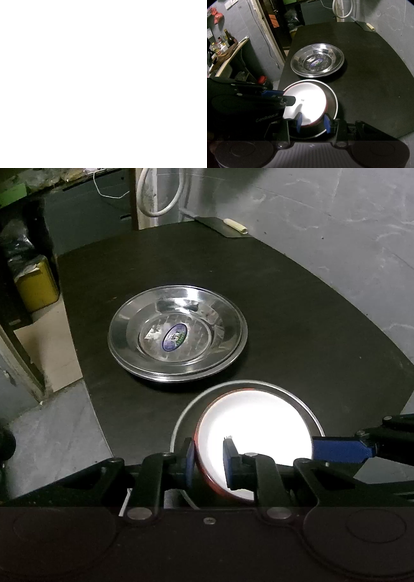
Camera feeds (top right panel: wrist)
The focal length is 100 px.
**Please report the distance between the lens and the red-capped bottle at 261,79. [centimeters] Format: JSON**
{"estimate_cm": 121.4}

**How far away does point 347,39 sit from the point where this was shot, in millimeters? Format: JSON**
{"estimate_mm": 403}

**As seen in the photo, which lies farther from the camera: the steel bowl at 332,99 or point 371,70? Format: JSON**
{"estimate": "point 371,70"}

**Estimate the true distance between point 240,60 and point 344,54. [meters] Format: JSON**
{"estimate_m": 1.129}

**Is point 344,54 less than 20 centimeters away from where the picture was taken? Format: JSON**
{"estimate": false}

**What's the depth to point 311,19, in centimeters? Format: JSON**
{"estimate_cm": 110.7}

